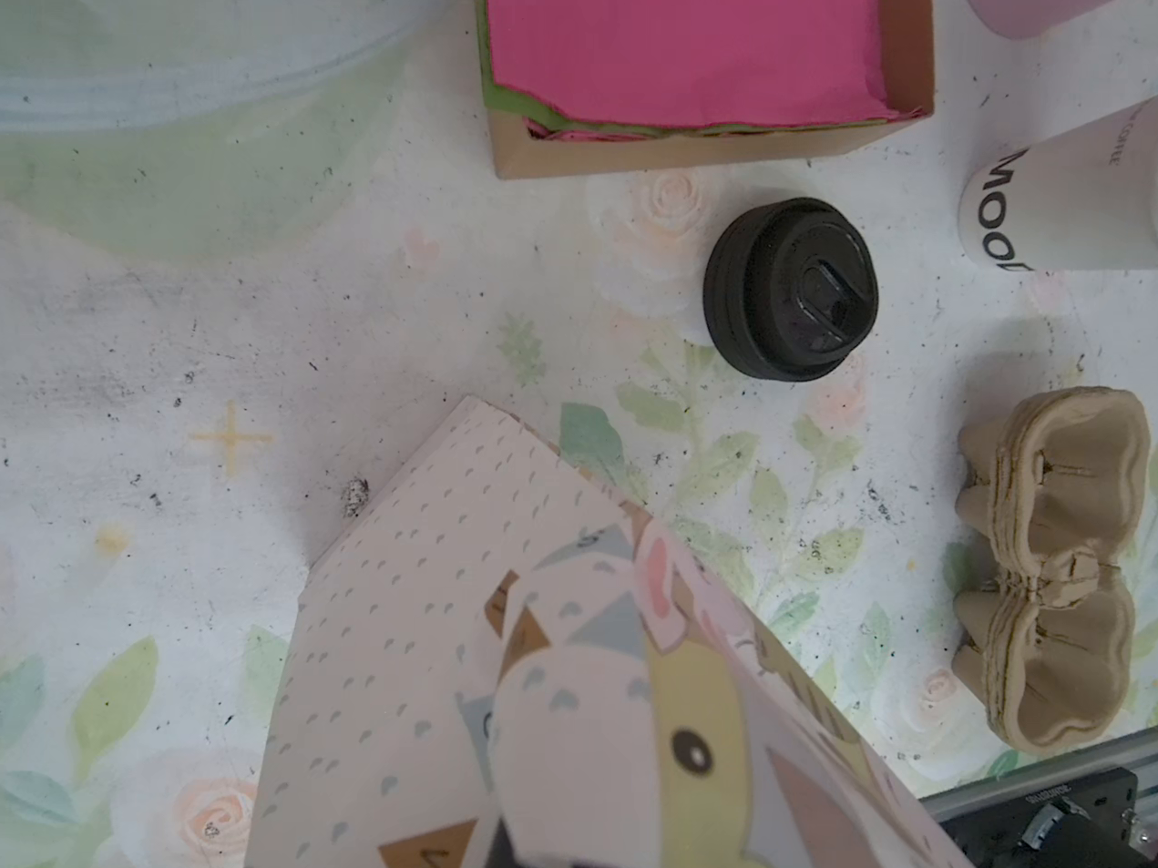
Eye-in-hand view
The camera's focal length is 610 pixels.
Input: Can you estimate how wide the spare lid actually is?
(a) 0.317 meters (b) 0.171 meters (c) 0.092 meters
Output: c
Input: Is the pink napkin nearer to the camera than the spare lid, or the other way round?
(a) the pink napkin (b) the spare lid
Output: a
